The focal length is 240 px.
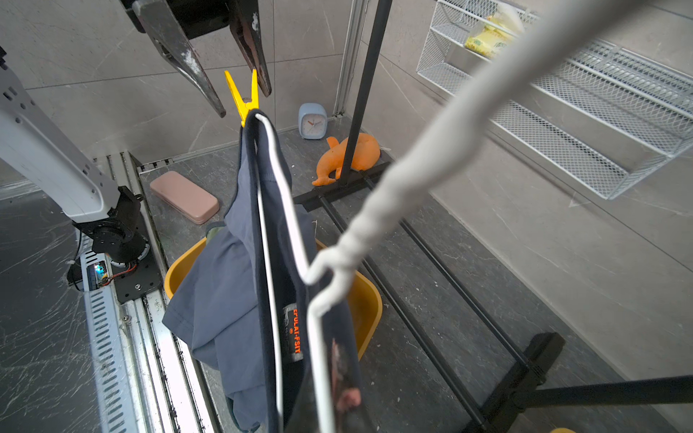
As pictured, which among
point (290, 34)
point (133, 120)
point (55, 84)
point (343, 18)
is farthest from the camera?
point (343, 18)

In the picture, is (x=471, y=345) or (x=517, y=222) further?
(x=517, y=222)

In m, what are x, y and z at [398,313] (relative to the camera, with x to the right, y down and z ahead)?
(0.126, 0.176, 0.473)

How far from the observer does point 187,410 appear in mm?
384

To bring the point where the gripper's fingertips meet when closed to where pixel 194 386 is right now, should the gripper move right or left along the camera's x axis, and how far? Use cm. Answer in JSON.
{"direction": "left", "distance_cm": 23.3}

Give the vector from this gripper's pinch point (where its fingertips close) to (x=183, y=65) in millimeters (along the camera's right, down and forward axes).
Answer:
(-114, -158, 87)

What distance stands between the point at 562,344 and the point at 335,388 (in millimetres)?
680

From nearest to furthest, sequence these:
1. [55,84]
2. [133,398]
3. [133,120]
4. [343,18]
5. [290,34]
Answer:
[133,398], [55,84], [133,120], [290,34], [343,18]

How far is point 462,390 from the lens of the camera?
452mm

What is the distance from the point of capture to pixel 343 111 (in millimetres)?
978

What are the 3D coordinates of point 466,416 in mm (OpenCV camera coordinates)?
(237, 334, 434)

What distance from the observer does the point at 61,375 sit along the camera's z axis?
38.0 centimetres

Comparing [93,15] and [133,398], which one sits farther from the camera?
[93,15]

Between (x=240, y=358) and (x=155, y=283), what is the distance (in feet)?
0.94

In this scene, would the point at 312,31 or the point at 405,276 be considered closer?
the point at 405,276

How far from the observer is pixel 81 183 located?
0.33 metres

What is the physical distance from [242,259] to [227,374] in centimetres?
14.7

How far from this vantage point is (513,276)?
2.050 ft

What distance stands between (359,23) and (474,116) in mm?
907

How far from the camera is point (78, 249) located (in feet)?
1.59

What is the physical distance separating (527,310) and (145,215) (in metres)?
0.92

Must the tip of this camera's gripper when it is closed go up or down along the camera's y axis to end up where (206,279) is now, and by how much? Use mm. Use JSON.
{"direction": "down", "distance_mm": 41}

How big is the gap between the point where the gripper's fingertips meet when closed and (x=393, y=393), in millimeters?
435

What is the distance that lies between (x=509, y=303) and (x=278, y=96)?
0.86 metres

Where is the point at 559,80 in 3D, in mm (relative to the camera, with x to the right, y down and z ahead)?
(403, -228, 433)

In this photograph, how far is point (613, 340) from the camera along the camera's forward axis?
1.700ft

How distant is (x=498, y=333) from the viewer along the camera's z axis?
1.720ft
